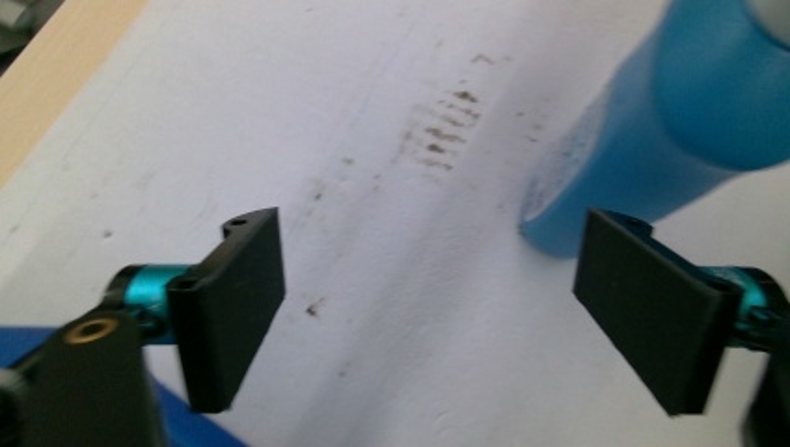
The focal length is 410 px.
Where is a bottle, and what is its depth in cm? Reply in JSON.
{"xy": [684, 125], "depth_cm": 11.9}
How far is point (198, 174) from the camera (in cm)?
28.7
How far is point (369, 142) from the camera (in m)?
0.28
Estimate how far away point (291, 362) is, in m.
0.25
